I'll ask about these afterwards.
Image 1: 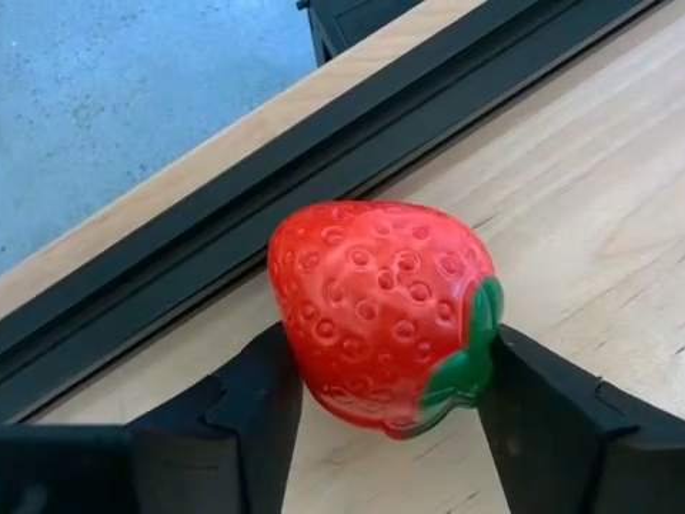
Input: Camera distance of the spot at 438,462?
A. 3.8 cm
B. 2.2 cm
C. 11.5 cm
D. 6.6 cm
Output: C. 11.5 cm
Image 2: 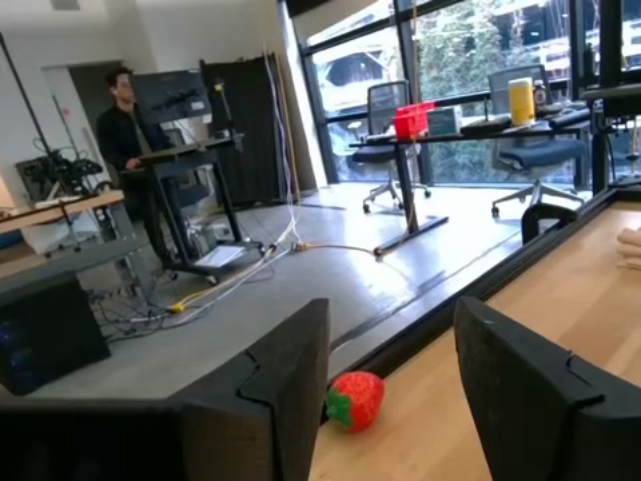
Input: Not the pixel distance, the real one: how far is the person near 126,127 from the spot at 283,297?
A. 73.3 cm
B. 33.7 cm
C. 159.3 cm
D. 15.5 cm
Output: C. 159.3 cm
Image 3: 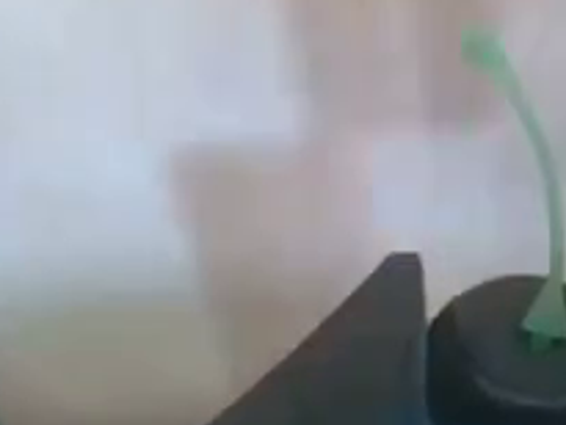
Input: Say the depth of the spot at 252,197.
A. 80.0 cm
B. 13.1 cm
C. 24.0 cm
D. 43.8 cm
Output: B. 13.1 cm
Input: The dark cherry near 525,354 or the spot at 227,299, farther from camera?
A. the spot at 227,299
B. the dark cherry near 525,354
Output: A. the spot at 227,299
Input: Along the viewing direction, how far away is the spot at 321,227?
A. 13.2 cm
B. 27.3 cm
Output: A. 13.2 cm
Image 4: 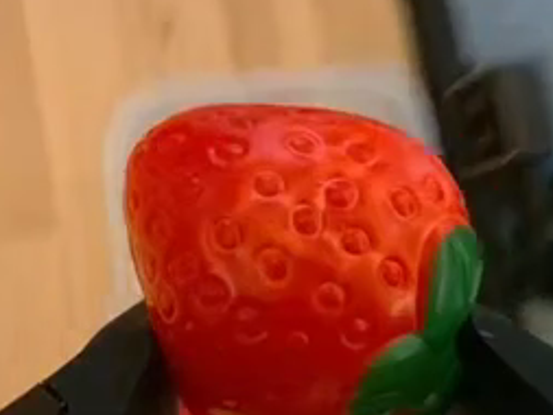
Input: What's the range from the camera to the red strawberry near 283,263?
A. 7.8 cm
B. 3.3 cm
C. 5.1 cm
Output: A. 7.8 cm
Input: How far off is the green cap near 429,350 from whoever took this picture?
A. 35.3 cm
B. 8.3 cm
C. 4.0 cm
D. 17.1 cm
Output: B. 8.3 cm
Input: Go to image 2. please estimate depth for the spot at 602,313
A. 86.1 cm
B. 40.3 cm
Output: B. 40.3 cm
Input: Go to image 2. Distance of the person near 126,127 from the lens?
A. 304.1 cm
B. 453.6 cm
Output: A. 304.1 cm
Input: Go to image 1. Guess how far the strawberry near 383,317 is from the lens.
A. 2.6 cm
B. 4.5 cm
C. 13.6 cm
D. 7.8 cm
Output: D. 7.8 cm
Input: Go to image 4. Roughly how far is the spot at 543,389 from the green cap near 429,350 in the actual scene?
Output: 1.3 cm
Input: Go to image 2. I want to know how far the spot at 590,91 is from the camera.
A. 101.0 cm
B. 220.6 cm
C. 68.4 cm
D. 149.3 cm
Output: A. 101.0 cm
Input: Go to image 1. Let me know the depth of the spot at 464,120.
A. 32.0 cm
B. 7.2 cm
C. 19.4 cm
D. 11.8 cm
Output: D. 11.8 cm
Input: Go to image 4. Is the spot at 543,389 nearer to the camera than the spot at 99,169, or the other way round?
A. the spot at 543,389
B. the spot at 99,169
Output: A. the spot at 543,389
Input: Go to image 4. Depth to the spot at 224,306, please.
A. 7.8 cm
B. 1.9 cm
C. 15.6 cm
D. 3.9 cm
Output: A. 7.8 cm
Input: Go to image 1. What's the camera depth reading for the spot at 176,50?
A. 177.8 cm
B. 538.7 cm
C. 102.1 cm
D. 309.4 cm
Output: C. 102.1 cm
